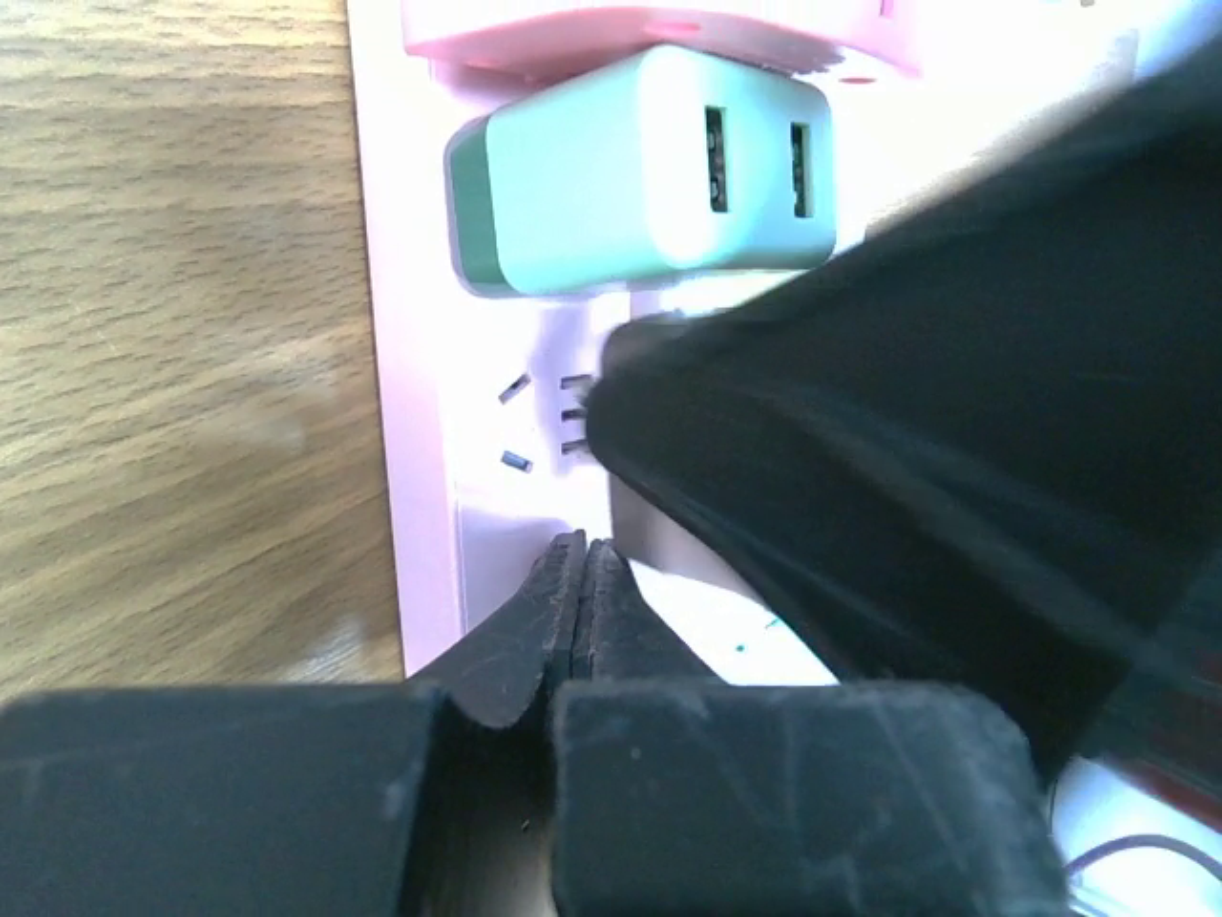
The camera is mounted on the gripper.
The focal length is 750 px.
Input: If the pink power strip and the green-and-white plug swapped places, on which side of the green-and-white plug would the pink power strip then be in the image, right or left?
A) right
B) left
Output: A
Input: Of the pink power strip and the green-and-white plug, how many sit further left in the photo than the green-and-white plug: none or one?
A) one
B) none
Output: A
Input: Reading the photo as a north-up map, which of the empty socket or the green-and-white plug would you reach first when walking in from its southern edge?
A) the green-and-white plug
B) the empty socket
Output: B
Input: Working up from the photo's lower edge, would the empty socket be met sooner than the green-and-white plug?
A) yes
B) no
Output: A
